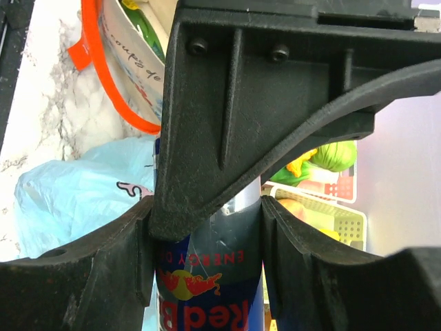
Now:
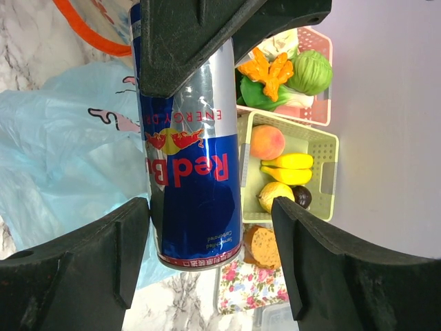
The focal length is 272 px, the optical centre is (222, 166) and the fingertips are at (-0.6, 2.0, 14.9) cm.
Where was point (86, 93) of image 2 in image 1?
[119, 164]
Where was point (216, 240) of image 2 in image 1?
out of view
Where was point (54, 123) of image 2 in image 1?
[84, 194]
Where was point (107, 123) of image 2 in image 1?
[132, 195]
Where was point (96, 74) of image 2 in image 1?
[130, 148]
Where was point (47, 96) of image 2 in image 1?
[84, 169]
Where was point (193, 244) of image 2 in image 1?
out of view
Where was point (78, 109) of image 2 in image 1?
[108, 182]
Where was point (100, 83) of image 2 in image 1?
[132, 156]
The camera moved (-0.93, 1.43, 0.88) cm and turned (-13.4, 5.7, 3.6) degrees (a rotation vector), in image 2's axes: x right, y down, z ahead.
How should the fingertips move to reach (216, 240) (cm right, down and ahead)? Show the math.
Match in image 1: out of view, so can't triangulate
Depth ≈ 13.5 cm
Right of the camera = (x - centre x) · depth / focal length = (216 - 222) · 13.5 / 272 = -0.3 cm
Down from the camera = (y - centre y) · depth / focal length = (240 - 166) · 13.5 / 272 = 3.7 cm
Offset = (right, down, depth) - fingertips = (-0.3, 3.7, 13.5) - (-0.6, 2.0, 14.9) = (0.3, 1.7, -1.4) cm
Would closing now pinch that exact spot? yes
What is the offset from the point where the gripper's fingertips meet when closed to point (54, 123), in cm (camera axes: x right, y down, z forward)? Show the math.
Match in image 1: (84, 194)
Lens distortion: small
With the camera's turn undone = (84, 194) rotated by (13.4, -5.7, -3.6) degrees = (48, 140)
Disparity in y = 140 - 123 = 17 px
Pixels from centre = 140 - 166 = -26 px
Depth = (focal length · move down - pixels from centre · move ahead) / disparity = (272 · 1.43 - (-26) · 0.88) / 17 = (388.96 - (-22.88)) / 17 = 411.84 / 17 = 24.2 cm
Right of the camera ≈ -15.2 cm
Down from the camera ≈ -3.9 cm
Offset = (right, down, depth) - fingertips = (-15.2, -3.9, 24.2) - (-0.6, 2.0, 14.9) = (-14.6, -5.9, 9.3) cm
Would closing now pinch that exact spot? no
